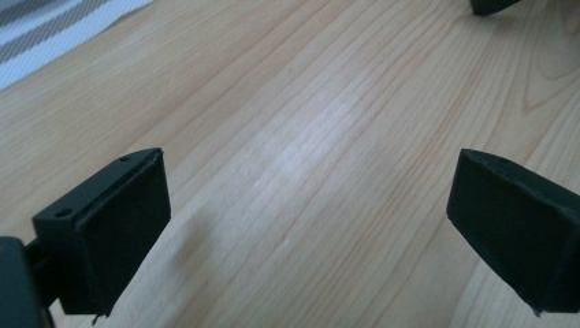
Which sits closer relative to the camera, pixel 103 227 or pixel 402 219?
pixel 103 227

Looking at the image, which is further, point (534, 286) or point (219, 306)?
point (219, 306)

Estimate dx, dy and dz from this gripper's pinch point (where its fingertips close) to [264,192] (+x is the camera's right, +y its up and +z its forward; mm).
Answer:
(-20, -4, 11)

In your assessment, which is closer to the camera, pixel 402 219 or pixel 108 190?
pixel 108 190

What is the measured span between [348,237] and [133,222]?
79 mm

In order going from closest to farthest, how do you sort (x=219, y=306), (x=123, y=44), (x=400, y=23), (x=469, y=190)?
(x=469, y=190) < (x=219, y=306) < (x=123, y=44) < (x=400, y=23)

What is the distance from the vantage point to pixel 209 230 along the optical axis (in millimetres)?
117

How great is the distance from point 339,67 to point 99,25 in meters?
0.130

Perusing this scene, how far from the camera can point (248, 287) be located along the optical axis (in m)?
0.109

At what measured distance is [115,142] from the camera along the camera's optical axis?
0.424ft

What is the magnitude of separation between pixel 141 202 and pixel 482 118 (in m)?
0.157

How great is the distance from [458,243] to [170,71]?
0.154 metres

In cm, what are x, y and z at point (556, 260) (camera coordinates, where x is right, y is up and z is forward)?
(5.4, -2.0, 6.0)

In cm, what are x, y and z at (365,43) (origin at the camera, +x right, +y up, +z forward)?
(4.2, 6.7, 16.4)

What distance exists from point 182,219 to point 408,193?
0.095m

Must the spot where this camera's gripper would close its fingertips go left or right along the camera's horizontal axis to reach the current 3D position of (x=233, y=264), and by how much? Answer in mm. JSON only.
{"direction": "left", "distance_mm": 31}

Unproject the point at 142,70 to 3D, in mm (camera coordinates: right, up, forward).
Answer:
(-73, 47, 146)

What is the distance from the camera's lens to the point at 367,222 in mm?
123

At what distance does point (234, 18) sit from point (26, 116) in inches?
4.36

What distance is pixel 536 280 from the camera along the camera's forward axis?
0.065 metres

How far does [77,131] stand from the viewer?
0.427 ft

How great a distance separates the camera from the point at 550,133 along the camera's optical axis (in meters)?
0.149

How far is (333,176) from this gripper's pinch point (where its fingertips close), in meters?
0.019

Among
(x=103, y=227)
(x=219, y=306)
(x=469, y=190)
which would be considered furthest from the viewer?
(x=219, y=306)

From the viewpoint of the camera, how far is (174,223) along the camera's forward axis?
117 millimetres

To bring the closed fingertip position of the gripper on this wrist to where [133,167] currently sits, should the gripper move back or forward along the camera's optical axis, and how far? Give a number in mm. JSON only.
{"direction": "back", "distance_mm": 39}

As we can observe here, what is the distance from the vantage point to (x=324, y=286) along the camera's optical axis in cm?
11.1
